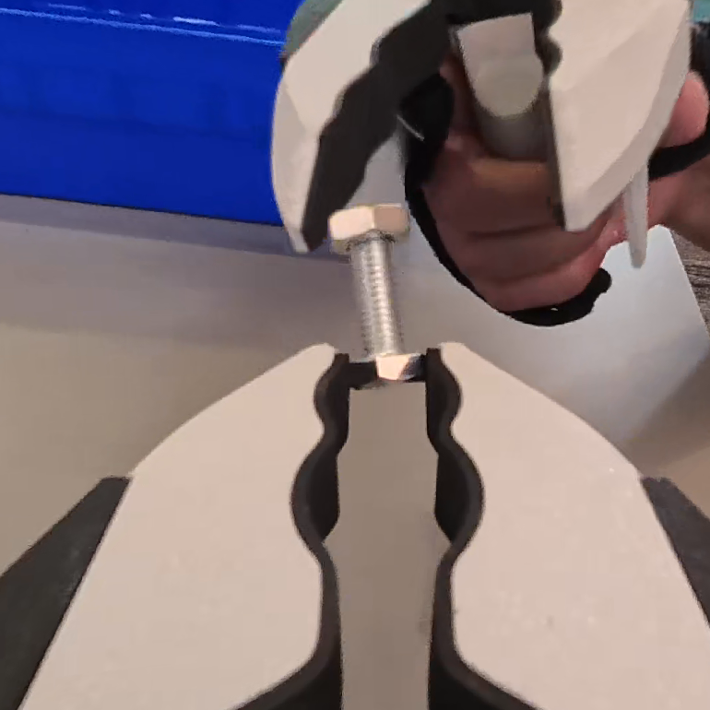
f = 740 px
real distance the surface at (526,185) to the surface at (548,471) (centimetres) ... 14.0
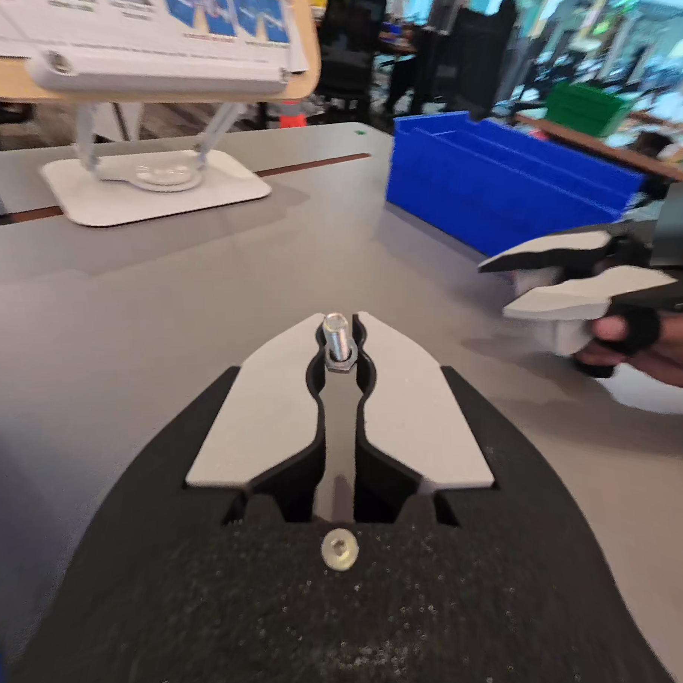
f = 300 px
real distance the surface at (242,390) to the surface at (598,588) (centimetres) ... 8.3
